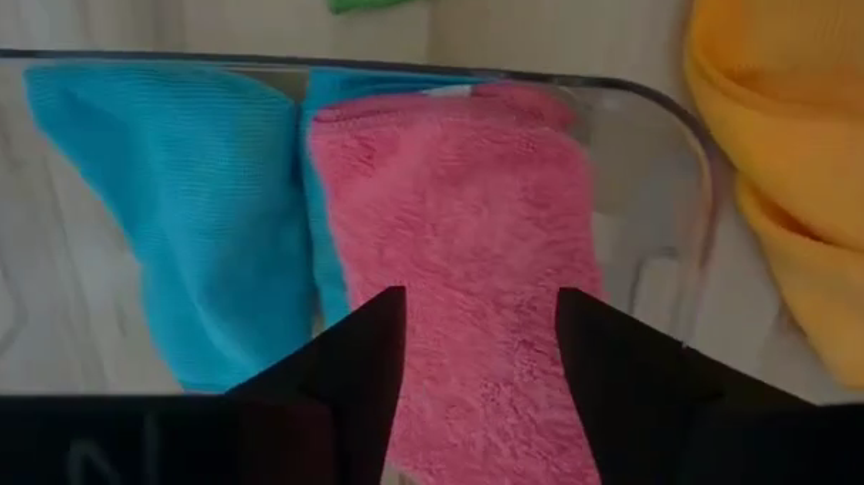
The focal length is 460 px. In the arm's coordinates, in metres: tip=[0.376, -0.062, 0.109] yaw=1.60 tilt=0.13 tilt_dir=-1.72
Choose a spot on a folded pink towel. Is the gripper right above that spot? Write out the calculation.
Folded pink towel: at (467, 243)
Going straight down, the gripper lands at: (496, 264)
Offset right in the picture ≈ -0.009 m
Offset up in the picture ≈ 0.006 m
Picture right, in the arm's axes = (cos(yaw), sin(yaw)) = (cos(1.60), sin(1.60)) = (-0.029, 1.000)
Picture up, in the arm's axes = (-sin(yaw), cos(yaw)) = (-1.000, -0.029)
Move = offset right * picture right + offset up * picture up = -0.009 * (-0.029, 1.000) + 0.006 * (-1.000, -0.029) = (-0.006, -0.009) m
New position = tip + move = (0.376, -0.062) + (-0.006, -0.009) = (0.370, -0.071) m
Distance to move = sqrt((-0.006)^2 + (-0.009)^2) = 0.011 m
Lined up (within 0.02 m)? 0.011 < 0.02, so yes
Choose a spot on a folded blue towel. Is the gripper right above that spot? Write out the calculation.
Folded blue towel: at (177, 187)
Going straight down, the gripper lands at: (496, 264)
Offset right in the picture ≈ -0.121 m
Offset up in the picture ≈ 0.016 m
Picture right, in the arm's axes = (cos(yaw), sin(yaw)) = (cos(1.60), sin(1.60)) = (-0.029, 1.000)
Picture up, in the arm's axes = (-sin(yaw), cos(yaw)) = (-1.000, -0.029)
Move = offset right * picture right + offset up * picture up = -0.121 * (-0.029, 1.000) + 0.016 * (-1.000, -0.029) = (-0.012, -0.121) m
New position = tip + move = (0.376, -0.062) + (-0.012, -0.121) = (0.364, -0.183) m
Distance to move = sqrt((-0.012)^2 + (-0.121)^2) = 0.122 m
Lined up (within 0.02 m)? 0.122 >= 0.02, so no
